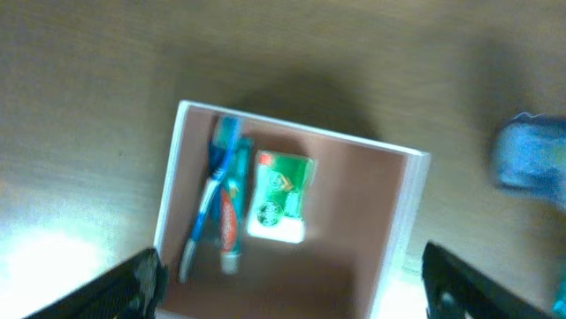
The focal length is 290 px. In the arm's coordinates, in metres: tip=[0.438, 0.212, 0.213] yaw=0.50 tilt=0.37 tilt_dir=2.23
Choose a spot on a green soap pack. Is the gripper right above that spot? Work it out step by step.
Green soap pack: pixel (284, 169)
Where the gripper would land: (293, 182)
Error right in the picture ~ -0.009 m
Error up in the picture ~ 0.012 m
Picture right, in the arm's axes = (cos(yaw), sin(yaw)) = (cos(0.50), sin(0.50)) = (0.878, 0.479)
Picture up, in the arm's axes = (-sin(yaw), cos(yaw)) = (-0.479, 0.878)
Move = error right * picture right + error up * picture up = -0.009 * (0.878, 0.479) + 0.012 * (-0.479, 0.878) = (-0.014, 0.006) m
New position = tip + move = (0.438, 0.212) + (-0.014, 0.006) = (0.424, 0.218) m
Length of the move = sqrt((-0.014)**2 + 0.006**2) = 0.015 m
Lined up (within 0.02 m)? 0.015 < 0.02, so yes
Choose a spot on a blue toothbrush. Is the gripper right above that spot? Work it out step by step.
Blue toothbrush: pixel (228, 123)
Where the gripper would land: (293, 182)
Error right in the picture ~ -0.068 m
Error up in the picture ~ 0.059 m
Picture right, in the arm's axes = (cos(yaw), sin(yaw)) = (cos(0.50), sin(0.50)) = (0.878, 0.479)
Picture up, in the arm's axes = (-sin(yaw), cos(yaw)) = (-0.479, 0.878)
Move = error right * picture right + error up * picture up = -0.068 * (0.878, 0.479) + 0.059 * (-0.479, 0.878) = (-0.088, 0.019) m
New position = tip + move = (0.438, 0.212) + (-0.088, 0.019) = (0.350, 0.231) m
Length of the move = sqrt((-0.088)**2 + 0.019**2) = 0.090 m
Lined up (within 0.02 m)? 0.090 >= 0.02, so no
